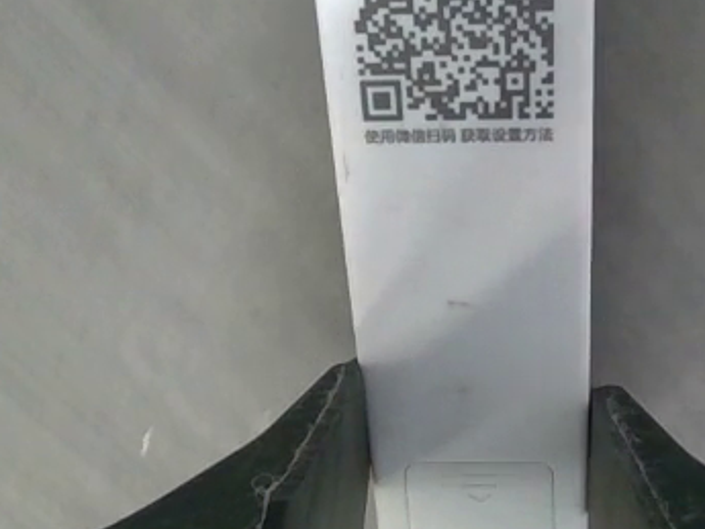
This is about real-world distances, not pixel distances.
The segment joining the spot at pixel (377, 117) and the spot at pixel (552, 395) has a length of 2.0 inches.
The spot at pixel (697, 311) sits 6.0 inches from the camera.
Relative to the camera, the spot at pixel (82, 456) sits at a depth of 7.1 inches.
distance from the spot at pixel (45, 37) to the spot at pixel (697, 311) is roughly 4.7 inches
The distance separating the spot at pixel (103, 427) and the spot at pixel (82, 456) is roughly 0.3 inches.
